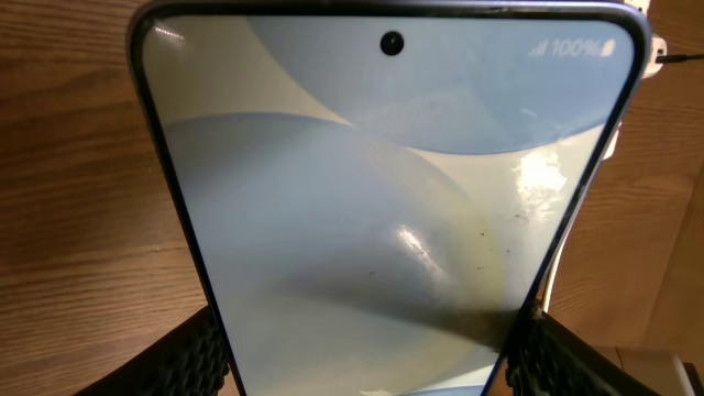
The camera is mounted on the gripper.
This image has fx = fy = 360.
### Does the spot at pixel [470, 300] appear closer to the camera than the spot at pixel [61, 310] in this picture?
Yes

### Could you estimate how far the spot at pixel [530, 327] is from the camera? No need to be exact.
It's roughly 8 cm from the lens.

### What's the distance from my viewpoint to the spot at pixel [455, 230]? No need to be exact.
The spot at pixel [455, 230] sits about 7 cm away.

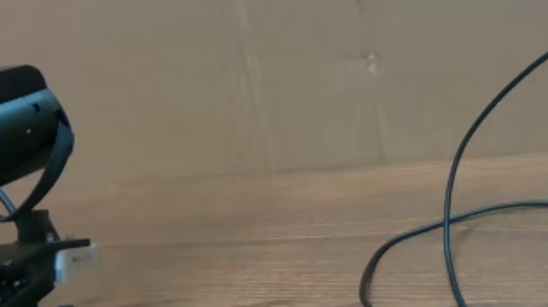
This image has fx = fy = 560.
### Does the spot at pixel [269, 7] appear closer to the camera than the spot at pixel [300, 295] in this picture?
No

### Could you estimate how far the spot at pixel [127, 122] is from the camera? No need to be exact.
It's roughly 77 cm from the lens.

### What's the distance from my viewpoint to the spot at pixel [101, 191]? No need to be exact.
The spot at pixel [101, 191] sits about 80 cm away.

